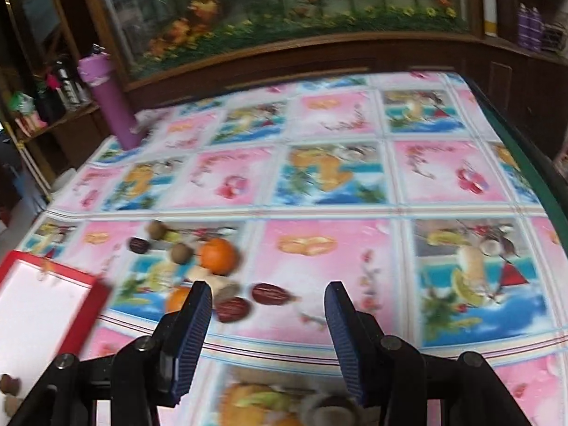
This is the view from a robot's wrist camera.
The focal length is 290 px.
(1) how wide would u say the orange at (218, 255) is
a) 19 millimeters b) 10 millimeters c) 62 millimeters d) 34 millimeters
Solution: d
(2) What's the distance to the orange at (218, 255) from the camera position?
a) 124 millimeters b) 243 millimeters
Solution: b
